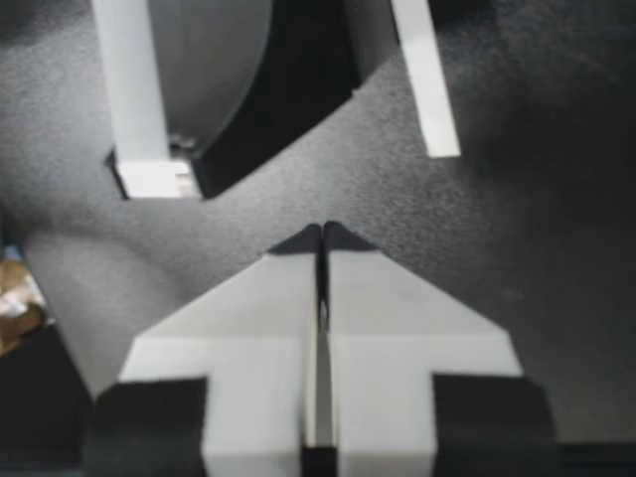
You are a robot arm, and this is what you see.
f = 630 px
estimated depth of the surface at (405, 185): 0.17 m
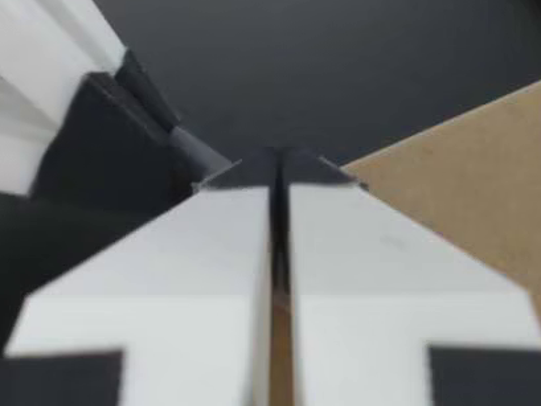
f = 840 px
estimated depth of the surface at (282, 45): 0.32 m
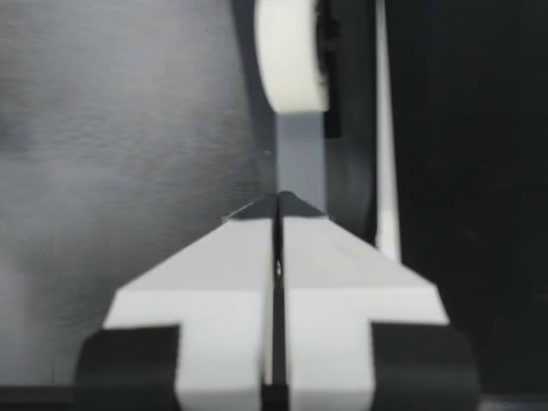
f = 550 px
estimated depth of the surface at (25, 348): 0.35 m
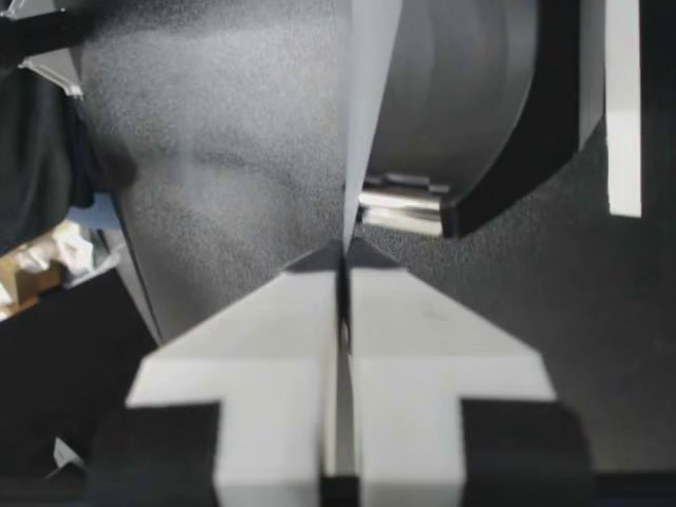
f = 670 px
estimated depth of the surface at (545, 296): 0.22 m
